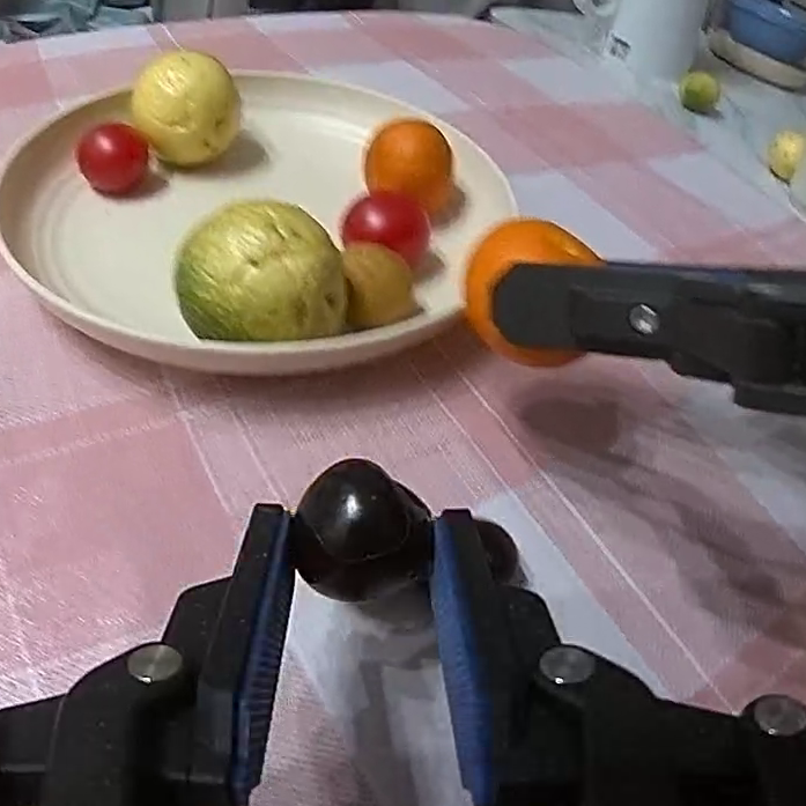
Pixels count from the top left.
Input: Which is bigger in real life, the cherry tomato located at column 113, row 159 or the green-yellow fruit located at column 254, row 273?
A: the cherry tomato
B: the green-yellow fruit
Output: B
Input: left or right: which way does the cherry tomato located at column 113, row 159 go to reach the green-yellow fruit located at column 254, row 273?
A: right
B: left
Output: A
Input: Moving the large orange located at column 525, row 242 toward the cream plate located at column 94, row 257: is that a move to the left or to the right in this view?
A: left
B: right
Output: A
